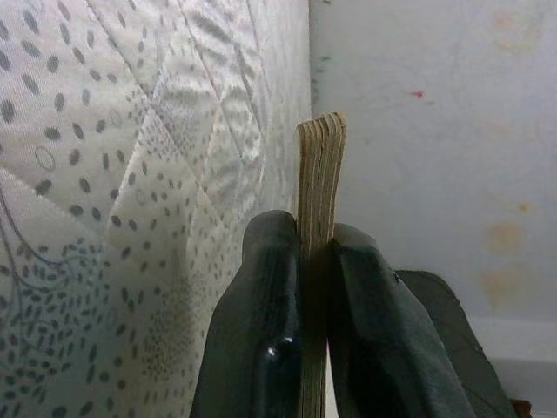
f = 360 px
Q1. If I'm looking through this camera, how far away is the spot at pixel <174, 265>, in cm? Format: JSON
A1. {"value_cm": 22.4}

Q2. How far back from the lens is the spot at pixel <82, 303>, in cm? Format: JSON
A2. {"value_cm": 14.8}

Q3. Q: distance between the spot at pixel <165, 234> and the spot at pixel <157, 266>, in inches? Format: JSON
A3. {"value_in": 0.8}

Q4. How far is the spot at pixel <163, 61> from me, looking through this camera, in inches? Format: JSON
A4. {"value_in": 8.3}

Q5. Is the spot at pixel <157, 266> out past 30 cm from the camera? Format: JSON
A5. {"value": false}

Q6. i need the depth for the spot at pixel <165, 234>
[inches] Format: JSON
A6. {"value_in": 8.4}

